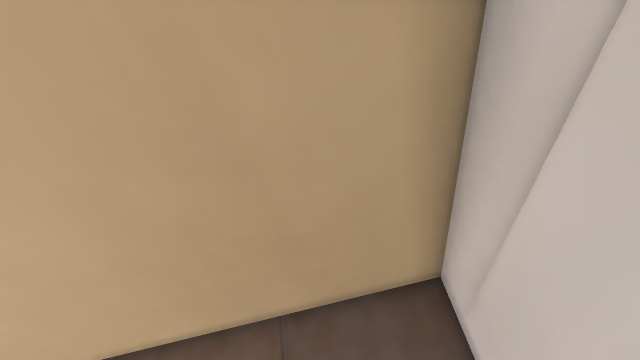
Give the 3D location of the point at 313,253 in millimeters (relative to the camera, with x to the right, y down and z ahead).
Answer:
(-7, 79, 327)

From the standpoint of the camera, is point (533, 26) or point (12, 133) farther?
point (12, 133)

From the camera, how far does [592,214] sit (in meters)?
0.100

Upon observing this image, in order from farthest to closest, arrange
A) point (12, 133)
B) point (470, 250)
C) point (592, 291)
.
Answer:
point (470, 250) > point (12, 133) > point (592, 291)

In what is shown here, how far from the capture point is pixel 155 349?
1.625 feet

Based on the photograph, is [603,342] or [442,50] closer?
[603,342]

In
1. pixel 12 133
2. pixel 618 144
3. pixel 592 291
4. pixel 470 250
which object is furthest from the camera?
pixel 470 250

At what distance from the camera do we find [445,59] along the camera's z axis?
169 millimetres

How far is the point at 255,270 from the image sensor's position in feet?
1.105

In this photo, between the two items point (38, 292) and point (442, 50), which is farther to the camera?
point (38, 292)

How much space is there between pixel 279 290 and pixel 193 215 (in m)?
0.195

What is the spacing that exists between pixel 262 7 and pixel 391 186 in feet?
0.551

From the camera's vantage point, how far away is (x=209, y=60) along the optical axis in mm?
149

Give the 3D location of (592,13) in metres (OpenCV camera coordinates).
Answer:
(0.084, -0.052, 0.094)

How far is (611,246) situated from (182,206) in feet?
0.783

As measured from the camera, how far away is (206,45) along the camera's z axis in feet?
0.469

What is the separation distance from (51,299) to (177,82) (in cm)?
31.2

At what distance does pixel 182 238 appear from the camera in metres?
0.265

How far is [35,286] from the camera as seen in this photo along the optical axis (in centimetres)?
28.9

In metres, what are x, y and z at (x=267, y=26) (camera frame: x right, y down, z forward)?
(-0.024, -0.071, 0.141)

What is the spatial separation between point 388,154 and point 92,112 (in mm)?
181

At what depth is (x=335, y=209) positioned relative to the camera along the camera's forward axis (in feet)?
0.878

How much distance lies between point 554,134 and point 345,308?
1.308 feet
